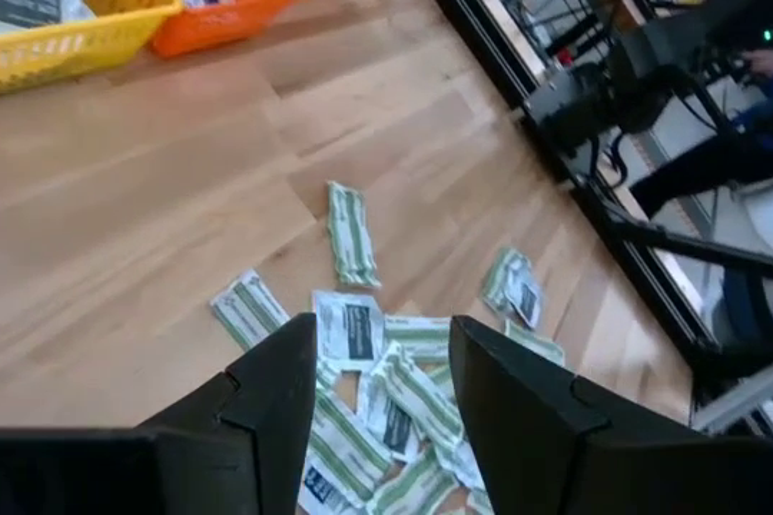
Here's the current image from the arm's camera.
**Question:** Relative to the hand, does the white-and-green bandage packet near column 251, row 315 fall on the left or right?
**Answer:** Left, judging by the image.

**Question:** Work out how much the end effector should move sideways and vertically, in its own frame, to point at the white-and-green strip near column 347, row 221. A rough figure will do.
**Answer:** You'd move 1 centimetre left and 3 centimetres down.

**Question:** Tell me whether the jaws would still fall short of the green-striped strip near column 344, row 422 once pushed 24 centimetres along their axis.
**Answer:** no

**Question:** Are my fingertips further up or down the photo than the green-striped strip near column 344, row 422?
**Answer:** In the photo, the fingertips appear further up.

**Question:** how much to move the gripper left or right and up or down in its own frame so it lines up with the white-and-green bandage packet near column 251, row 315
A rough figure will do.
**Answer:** You'd move 6 centimetres left and 7 centimetres down.

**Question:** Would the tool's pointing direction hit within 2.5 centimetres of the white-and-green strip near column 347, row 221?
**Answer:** no

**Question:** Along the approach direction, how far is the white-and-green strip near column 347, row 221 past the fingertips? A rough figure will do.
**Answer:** I'd say 24 centimetres.

